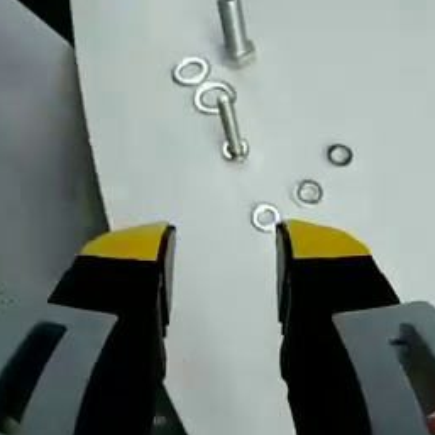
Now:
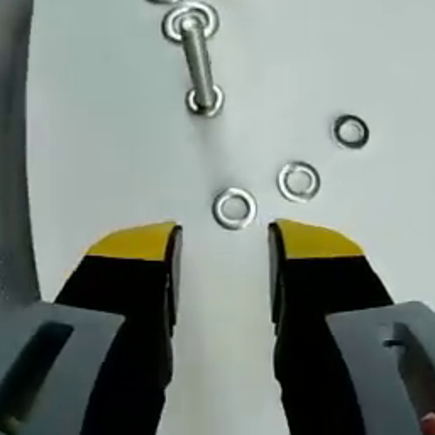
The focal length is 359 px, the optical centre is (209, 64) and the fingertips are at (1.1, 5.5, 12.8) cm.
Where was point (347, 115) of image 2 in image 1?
[336, 144]
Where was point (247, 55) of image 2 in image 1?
[261, 116]
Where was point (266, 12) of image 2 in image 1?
[270, 81]
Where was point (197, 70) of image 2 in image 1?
[229, 128]
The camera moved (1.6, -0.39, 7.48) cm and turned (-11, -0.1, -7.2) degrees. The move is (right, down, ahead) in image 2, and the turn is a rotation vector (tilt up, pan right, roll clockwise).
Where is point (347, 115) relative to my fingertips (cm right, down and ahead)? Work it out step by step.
Same point in image 1: (336, 144)
Lens distortion: too large to triangulate
Estimated depth ≈ 17.1 cm
Right of the camera ≈ 7.0 cm
Down from the camera ≈ 2.6 cm
From the fingertips = (right, down, depth) - fingertips = (7.0, 2.6, 17.1) - (1.1, 5.5, 12.8) = (5.9, -2.9, 4.3) cm
Between the fingers? no
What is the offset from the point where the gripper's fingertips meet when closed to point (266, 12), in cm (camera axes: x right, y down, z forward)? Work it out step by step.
Same point in image 1: (270, 81)
Lens distortion: small
With the camera's turn undone = (270, 81) rotated by (11, 0.1, 7.2) degrees = (273, 20)
Parallax in y = 20 - 12 = 8 px, too small to triangulate
Estimated depth ≈ 22.1 cm
Right of the camera = (x - centre x) * depth / focal length = (266 - 209) * 22.1 / 359 = 3.5 cm
Down from the camera = (y - centre y) * depth / focal length = (12 - 64) * 22.1 / 359 = -3.2 cm
From the fingertips = (right, down, depth) - fingertips = (3.5, -3.2, 22.1) - (1.1, 5.5, 12.8) = (2.4, -8.7, 9.3) cm
Between the fingers? no
